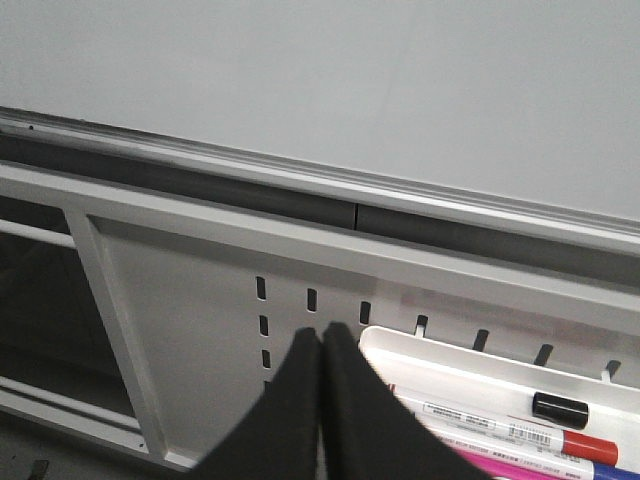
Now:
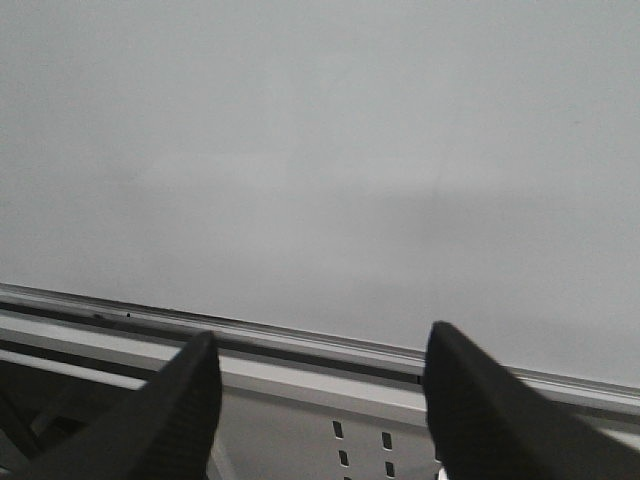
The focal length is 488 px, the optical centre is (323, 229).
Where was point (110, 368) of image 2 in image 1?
[10, 211]
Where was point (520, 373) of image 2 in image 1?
[458, 197]
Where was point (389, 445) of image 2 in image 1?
[314, 303]
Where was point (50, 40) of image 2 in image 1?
out of view
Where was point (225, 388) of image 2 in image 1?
[141, 235]
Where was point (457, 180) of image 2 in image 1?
out of view
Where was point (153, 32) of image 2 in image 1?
out of view
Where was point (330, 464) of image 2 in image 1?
[249, 331]
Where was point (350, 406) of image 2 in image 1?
[276, 247]
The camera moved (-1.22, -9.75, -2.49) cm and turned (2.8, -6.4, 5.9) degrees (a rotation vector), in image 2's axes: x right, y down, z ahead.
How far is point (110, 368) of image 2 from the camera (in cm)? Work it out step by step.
Same point in image 1: (10, 211)
Lens distortion: small
With the camera's turn undone = (10, 211) rotated by (-2.8, 6.4, -5.9) degrees = (83, 263)
Parallax in y = 263 - 368 = -105 px
Pixels from centre = 263 - 229 = 34 px
Depth = (focal length * move down - pixels from centre * move ahead) / parallax = (488 * (-9.75) - 34 * (-2.49)) / (-105) = (-4758 - (-84.66)) / (-105) = -4673.34 / (-105) = 44.5 cm
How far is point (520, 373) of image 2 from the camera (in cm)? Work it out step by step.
Same point in image 1: (458, 197)
Lens distortion: small
With the camera's turn undone = (458, 197) rotated by (-2.8, 6.4, -5.9) degrees = (515, 203)
Parallax in y = 203 - 373 = -170 px
Pixels from centre = 203 - 229 = -26 px
Depth = (focal length * move down - pixels from centre * move ahead) / parallax = (488 * (-9.75) - (-26) * (-2.49)) / (-170) = (-4758 - 64.74) / (-170) = -4822.74 / (-170) = 28.4 cm
